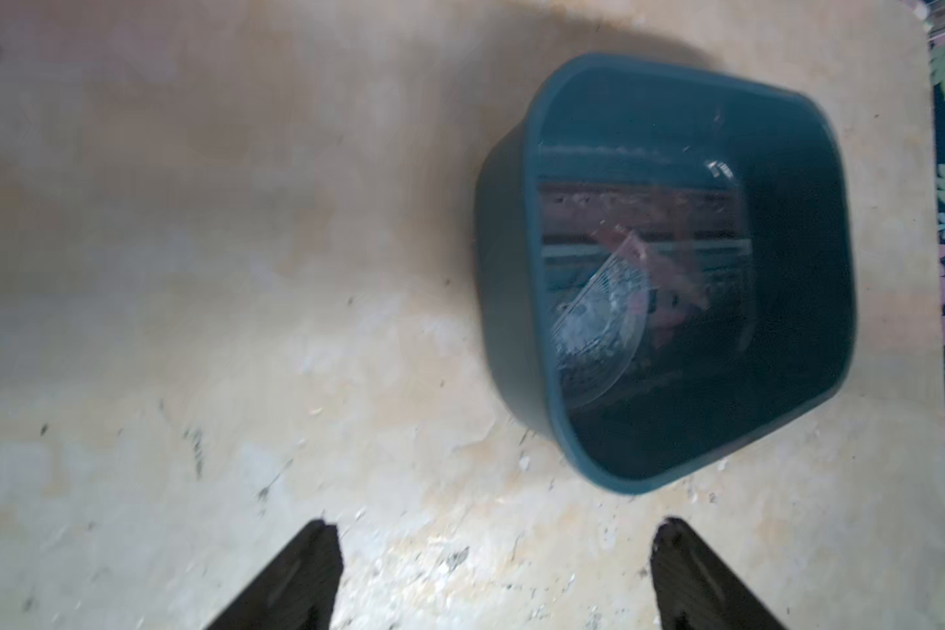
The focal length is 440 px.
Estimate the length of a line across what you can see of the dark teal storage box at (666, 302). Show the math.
True size ~ 16.4 cm
Endpoints: (645, 62), (682, 475)
Size in the image = sqrt((682 - 645)**2 + (475 - 62)**2) = 415 px
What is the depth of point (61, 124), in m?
0.141
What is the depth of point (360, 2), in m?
0.191
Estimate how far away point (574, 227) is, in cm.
23.8
